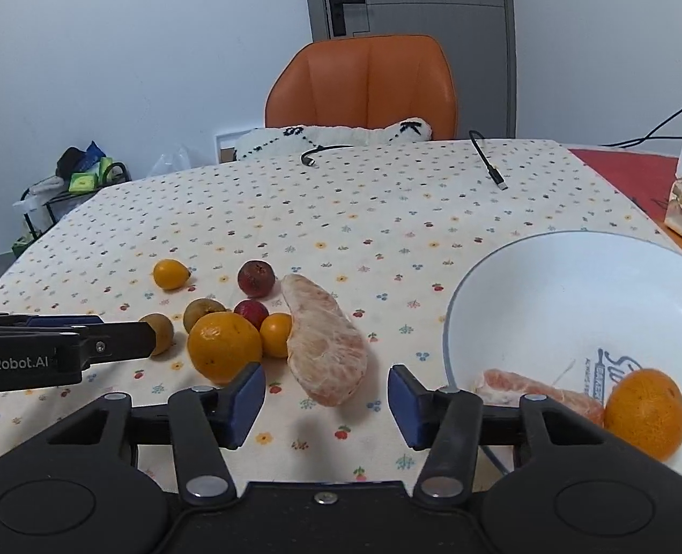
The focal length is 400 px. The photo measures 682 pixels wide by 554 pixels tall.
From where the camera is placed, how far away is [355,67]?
0.876m

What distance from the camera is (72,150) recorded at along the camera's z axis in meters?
1.554

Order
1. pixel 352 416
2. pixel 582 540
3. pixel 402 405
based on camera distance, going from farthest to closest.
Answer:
pixel 352 416 > pixel 402 405 > pixel 582 540

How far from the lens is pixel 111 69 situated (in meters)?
1.449

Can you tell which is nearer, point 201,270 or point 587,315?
point 587,315

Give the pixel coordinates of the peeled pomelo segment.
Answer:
(325, 346)

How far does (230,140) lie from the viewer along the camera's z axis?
5.464 ft

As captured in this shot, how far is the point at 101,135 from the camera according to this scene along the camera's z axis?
1.624m

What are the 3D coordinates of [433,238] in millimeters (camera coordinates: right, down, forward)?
(73, -30, 311)

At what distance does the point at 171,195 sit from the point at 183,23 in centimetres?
141.5

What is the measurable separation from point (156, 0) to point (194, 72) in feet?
1.331

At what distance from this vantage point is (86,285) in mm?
308

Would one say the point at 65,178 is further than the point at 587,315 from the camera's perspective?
Yes

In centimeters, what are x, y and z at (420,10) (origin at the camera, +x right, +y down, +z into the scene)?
(34.0, -110.1, 137.1)

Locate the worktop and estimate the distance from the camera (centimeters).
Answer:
(422, 201), 36.5 centimeters

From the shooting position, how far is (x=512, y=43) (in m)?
1.414

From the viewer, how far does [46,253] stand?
0.378m

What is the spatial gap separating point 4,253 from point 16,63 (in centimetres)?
126.2

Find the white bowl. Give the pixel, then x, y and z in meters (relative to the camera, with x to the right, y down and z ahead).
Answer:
(556, 276), at (0.131, 0.000, 0.219)

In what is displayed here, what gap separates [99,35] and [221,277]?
1.839m
